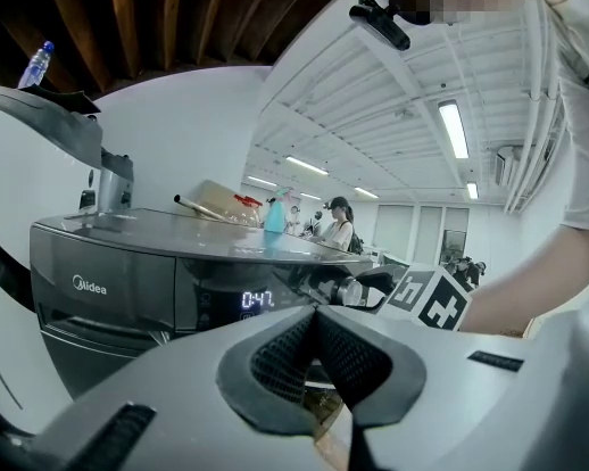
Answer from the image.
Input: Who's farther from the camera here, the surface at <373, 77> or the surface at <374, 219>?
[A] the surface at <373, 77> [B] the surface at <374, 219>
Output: [B] the surface at <374, 219>
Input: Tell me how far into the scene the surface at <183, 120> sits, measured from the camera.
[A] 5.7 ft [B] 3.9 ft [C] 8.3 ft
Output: [B] 3.9 ft
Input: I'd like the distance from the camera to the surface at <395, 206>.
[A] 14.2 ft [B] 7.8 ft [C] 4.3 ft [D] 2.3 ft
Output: [A] 14.2 ft
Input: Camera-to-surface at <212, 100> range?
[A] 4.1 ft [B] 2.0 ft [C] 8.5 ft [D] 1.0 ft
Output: [A] 4.1 ft
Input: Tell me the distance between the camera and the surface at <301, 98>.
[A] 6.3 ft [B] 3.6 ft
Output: [A] 6.3 ft
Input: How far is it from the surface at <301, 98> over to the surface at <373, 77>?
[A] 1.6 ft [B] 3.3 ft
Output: [B] 3.3 ft
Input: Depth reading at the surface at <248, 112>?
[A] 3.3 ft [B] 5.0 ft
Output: [B] 5.0 ft
